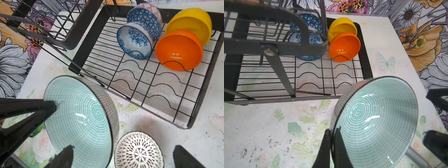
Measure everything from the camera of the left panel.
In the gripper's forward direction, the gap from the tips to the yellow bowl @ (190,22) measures 0.250 m.
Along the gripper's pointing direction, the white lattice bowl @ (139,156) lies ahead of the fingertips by 0.122 m.
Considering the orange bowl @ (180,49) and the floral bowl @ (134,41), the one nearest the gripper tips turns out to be the orange bowl.
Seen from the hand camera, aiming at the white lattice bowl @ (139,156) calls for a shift down.
